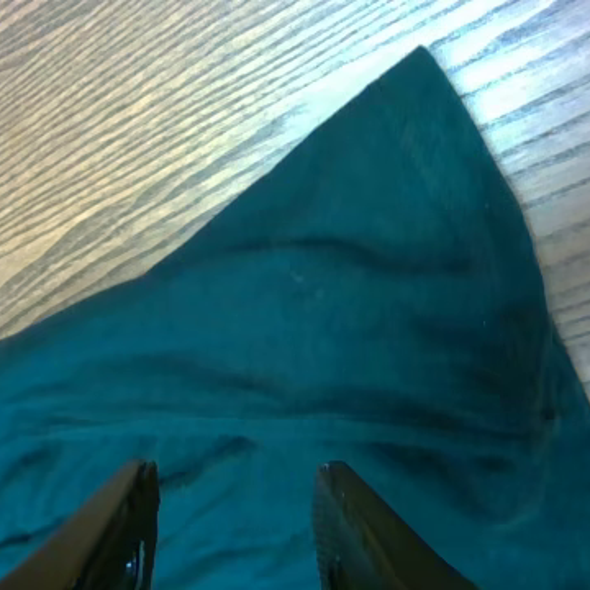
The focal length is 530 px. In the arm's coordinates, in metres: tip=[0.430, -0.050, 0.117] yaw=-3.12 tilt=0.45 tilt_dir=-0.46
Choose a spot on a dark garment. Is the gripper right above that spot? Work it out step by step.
Dark garment: at (333, 335)
Where the gripper would land: (359, 320)
Offset right in the picture ≈ -0.010 m
Offset up in the picture ≈ -0.007 m
Picture right, in the arm's axes = (cos(yaw), sin(yaw)) = (cos(-3.12), sin(-3.12)) = (-1.000, -0.022)
Picture up, in the arm's axes = (-sin(yaw), cos(yaw)) = (0.022, -1.000)
Move = offset right × picture right + offset up × picture up = -0.010 × (-1.000, -0.022) + (-0.007) × (0.022, -1.000) = (0.010, 0.007) m
Target = tip + move = (0.430, -0.050) + (0.010, 0.007) = (0.440, -0.043) m
Distance to move = √(0.010² + 0.007²) = 0.012 m
Lined up (within 0.02 m)? 0.012 < 0.02, so yes
